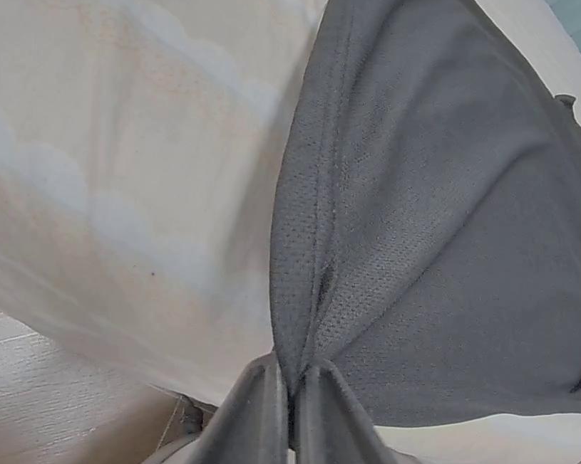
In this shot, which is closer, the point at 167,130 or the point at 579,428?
the point at 167,130

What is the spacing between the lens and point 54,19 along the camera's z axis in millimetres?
107

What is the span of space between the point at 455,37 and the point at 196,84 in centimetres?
23.5

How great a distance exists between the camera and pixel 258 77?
15.5cm

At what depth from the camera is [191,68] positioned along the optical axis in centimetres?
13.6

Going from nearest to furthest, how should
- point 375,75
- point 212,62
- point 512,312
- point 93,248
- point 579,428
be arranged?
point 93,248, point 212,62, point 375,75, point 512,312, point 579,428

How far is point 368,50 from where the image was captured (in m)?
0.19

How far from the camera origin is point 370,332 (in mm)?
166

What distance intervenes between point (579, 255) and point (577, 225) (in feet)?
0.11

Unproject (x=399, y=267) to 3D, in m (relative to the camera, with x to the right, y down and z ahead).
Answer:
(0.050, 0.017, 0.170)

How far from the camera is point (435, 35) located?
242mm

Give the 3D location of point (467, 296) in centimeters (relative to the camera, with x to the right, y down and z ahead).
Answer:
(10.2, 4.0, 20.5)

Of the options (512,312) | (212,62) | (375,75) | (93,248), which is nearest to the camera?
(93,248)

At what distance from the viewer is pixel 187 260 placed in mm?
129

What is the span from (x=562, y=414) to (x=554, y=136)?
27.4 cm

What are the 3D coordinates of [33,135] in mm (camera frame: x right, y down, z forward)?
(-84, -29, 104)

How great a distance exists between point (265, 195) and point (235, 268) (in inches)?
1.27

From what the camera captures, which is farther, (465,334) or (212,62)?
(465,334)

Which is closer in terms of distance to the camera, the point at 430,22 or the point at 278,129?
the point at 278,129

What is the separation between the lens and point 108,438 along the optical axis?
45.3 cm

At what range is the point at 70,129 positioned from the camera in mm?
109

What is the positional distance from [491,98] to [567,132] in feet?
0.70

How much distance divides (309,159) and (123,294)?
0.282ft
